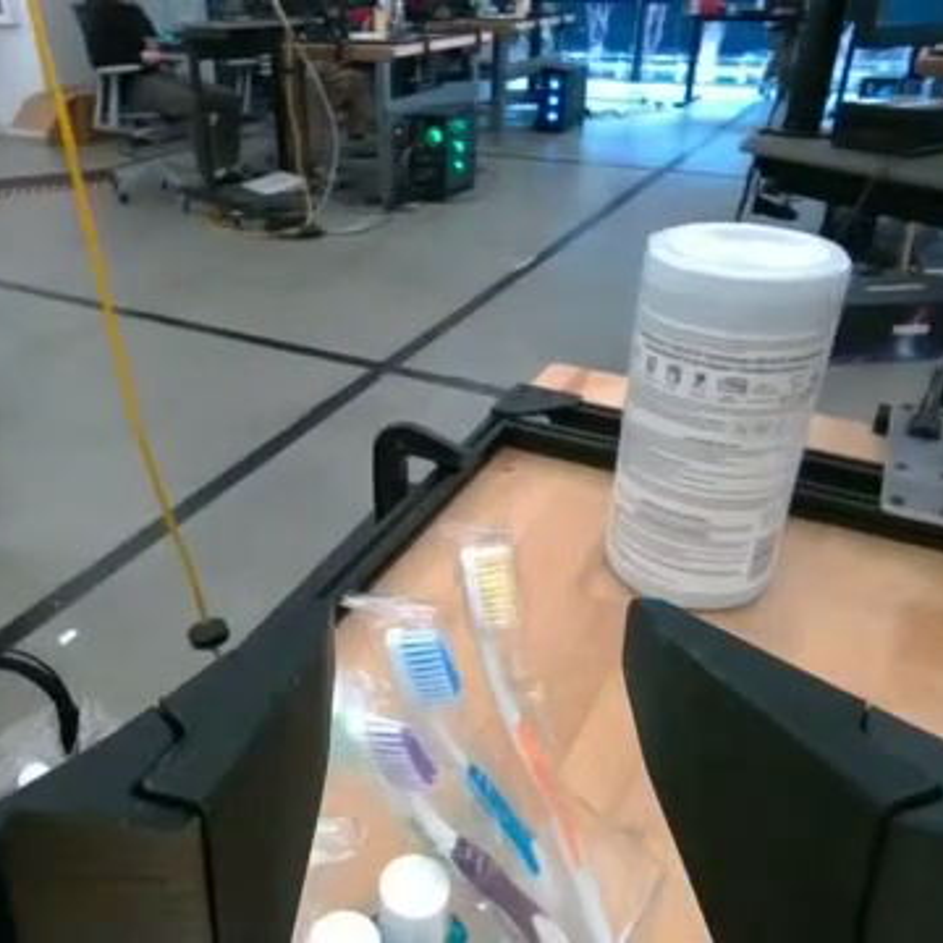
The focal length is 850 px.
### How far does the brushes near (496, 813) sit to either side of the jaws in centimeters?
The sideways correction needed to align the end effector with the brushes near (496, 813) is 2.1 centimetres right.

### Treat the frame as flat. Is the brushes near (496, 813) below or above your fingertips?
The brushes near (496, 813) appears below the fingertips in the frame.

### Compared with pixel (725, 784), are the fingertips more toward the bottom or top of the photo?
The fingertips are closer to the top edge than pixel (725, 784).

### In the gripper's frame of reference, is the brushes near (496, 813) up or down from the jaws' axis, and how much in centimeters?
In the tool frame, the up-or-down offset from the tool line to the brushes near (496, 813) is 13.4 centimetres down.

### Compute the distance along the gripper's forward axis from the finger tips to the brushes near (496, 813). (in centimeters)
Along where the gripper points, the separation between its tips and the brushes near (496, 813) is 11.8 centimetres.

